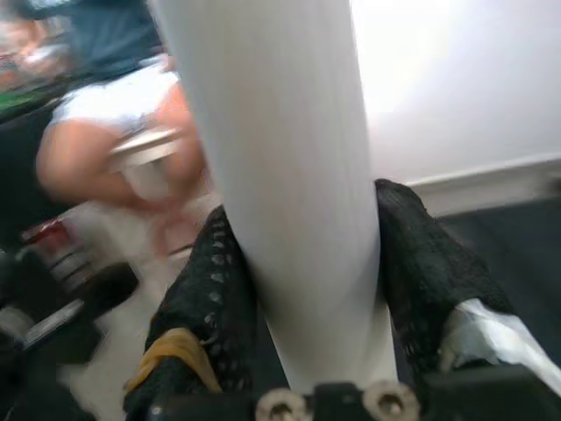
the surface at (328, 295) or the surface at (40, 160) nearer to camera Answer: The surface at (328, 295)
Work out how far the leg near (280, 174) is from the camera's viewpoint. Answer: 2.3 in
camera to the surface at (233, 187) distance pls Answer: 2.5 in
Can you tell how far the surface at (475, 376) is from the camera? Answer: 2.5 in
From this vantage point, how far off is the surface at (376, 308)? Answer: 3.1 in
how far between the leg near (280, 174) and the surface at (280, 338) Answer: 1.8 in
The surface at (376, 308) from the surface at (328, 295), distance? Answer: 0.6 in
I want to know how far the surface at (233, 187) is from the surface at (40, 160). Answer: 39.3 in
